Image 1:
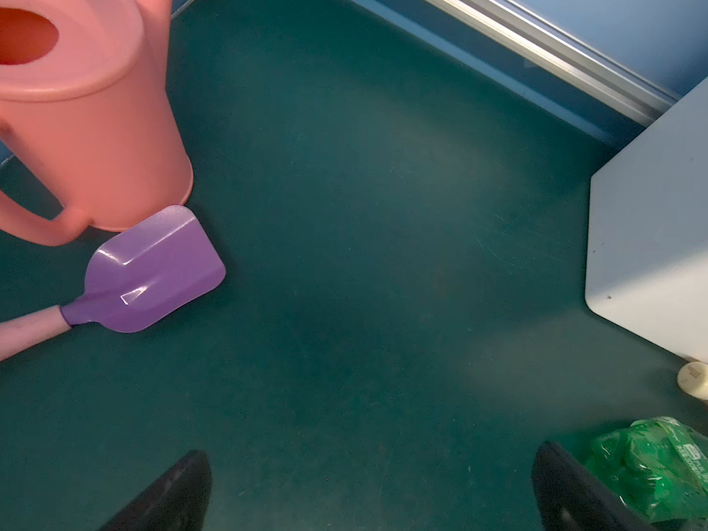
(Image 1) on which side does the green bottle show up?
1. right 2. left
1

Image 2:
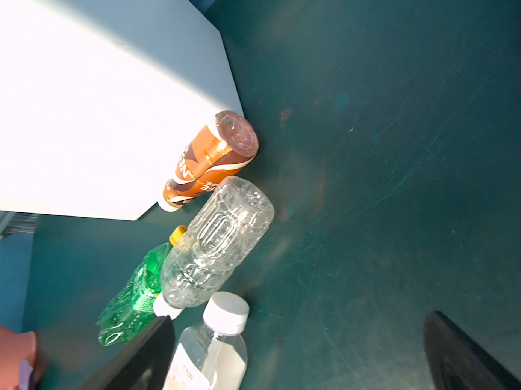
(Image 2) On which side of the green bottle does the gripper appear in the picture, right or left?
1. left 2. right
2

